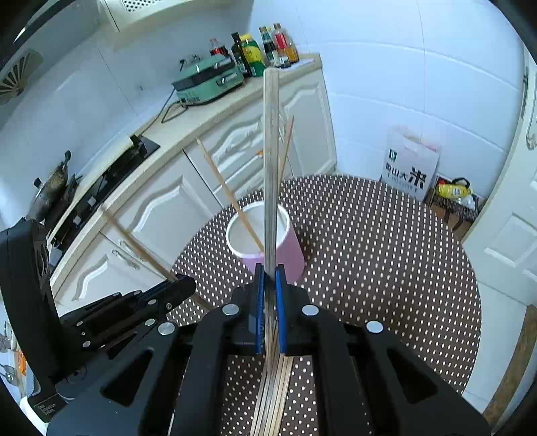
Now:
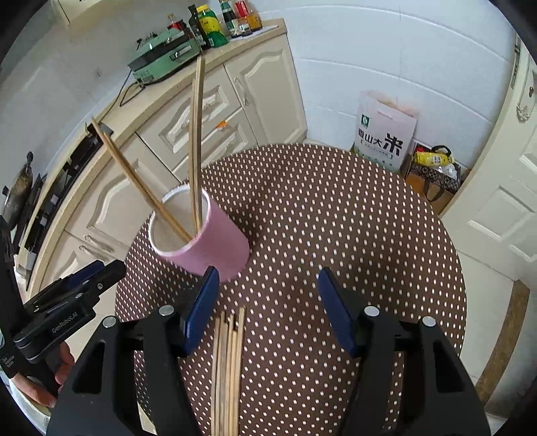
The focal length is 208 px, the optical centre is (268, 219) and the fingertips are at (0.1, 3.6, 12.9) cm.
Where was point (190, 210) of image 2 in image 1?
[263, 223]
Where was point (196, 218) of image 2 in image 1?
[269, 230]
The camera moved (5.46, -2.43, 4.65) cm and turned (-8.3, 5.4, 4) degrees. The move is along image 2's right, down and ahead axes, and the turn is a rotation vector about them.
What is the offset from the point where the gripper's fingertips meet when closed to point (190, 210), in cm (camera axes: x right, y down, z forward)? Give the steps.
In image 1: (263, 223)
Lens distortion: too large to triangulate
Depth by eye ≈ 23.2 cm
Right of the camera ≈ -9.2 cm
Down from the camera ≈ -1.0 cm
From the fingertips = (right, down, depth) − fingertips = (-9.2, -1.0, 23.2) − (0.1, 3.6, 12.9) = (-9.3, -4.6, 10.3) cm
Between the fingers? no
